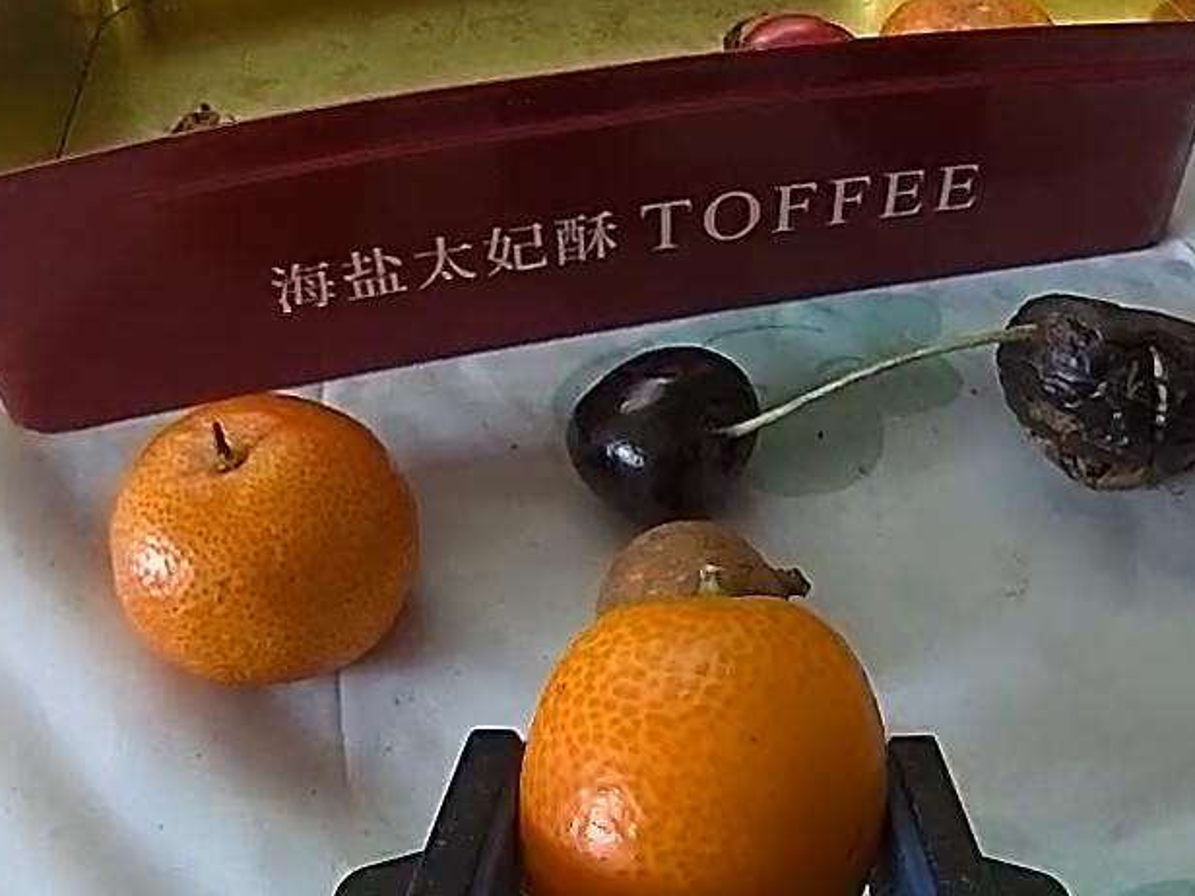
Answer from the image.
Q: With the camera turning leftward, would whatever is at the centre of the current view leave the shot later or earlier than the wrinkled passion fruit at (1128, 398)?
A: later
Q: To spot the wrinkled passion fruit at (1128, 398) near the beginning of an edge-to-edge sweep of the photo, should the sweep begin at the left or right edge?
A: right
